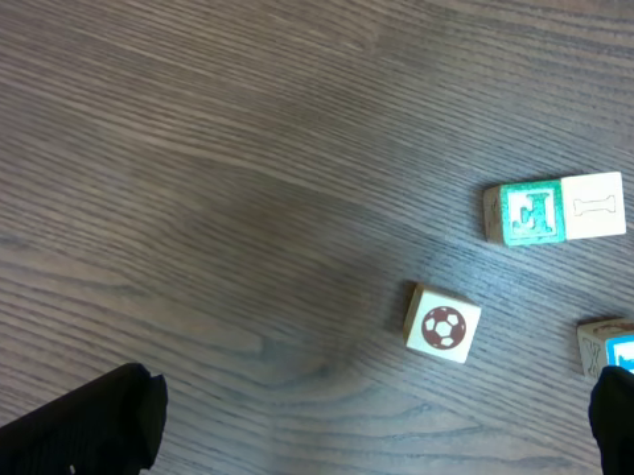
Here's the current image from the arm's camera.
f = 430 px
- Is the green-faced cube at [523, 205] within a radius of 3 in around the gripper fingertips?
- Nope.
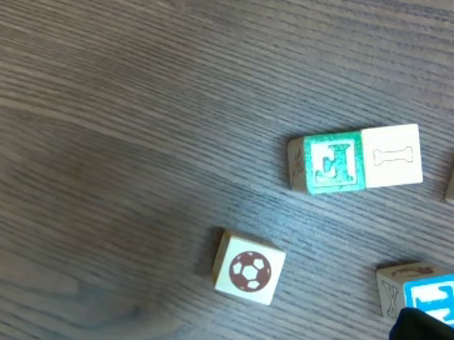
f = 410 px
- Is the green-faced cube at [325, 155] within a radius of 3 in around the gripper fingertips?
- Nope.
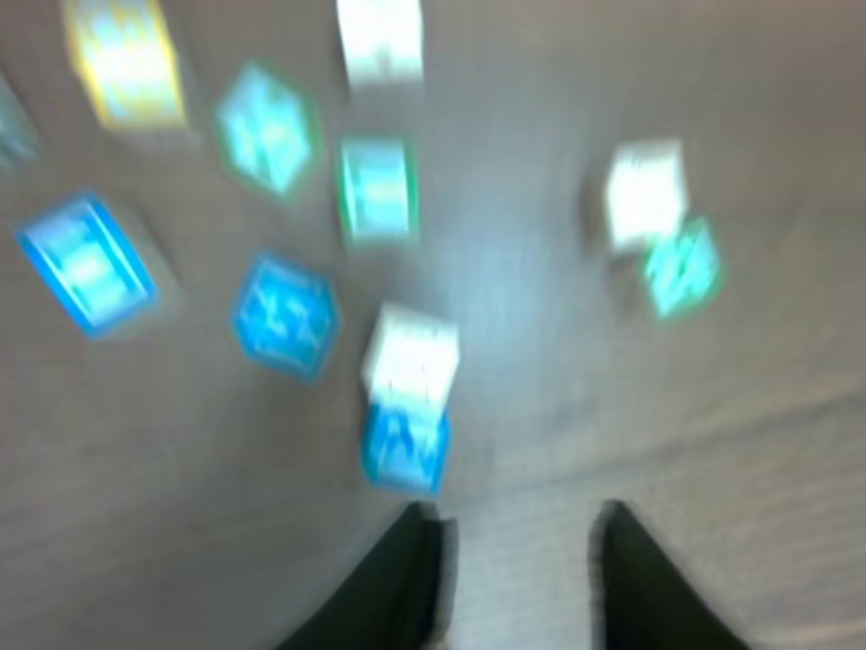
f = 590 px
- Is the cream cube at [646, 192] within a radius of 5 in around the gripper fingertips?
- Nope.
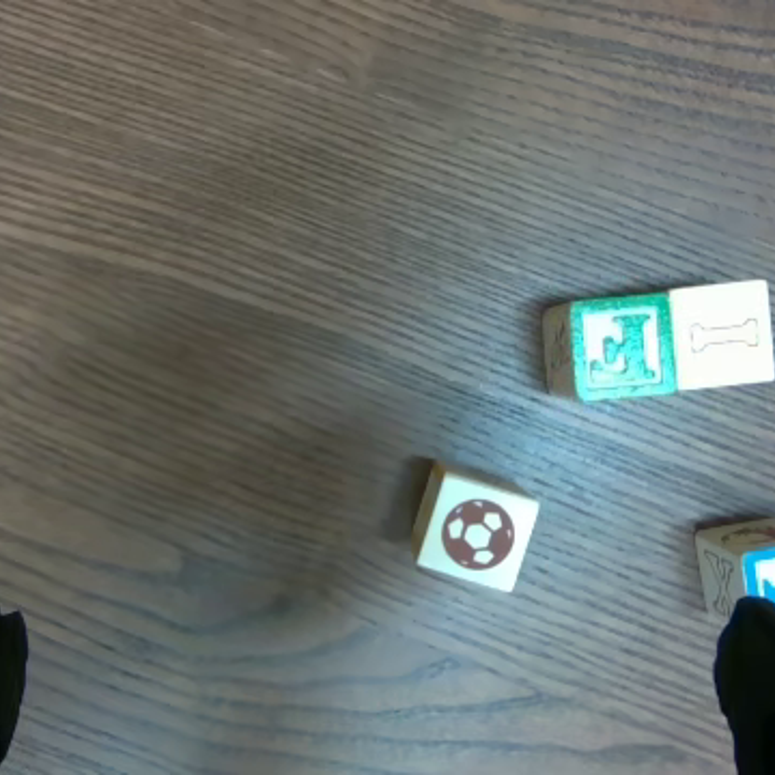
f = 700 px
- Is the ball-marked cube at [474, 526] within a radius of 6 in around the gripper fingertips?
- Yep.
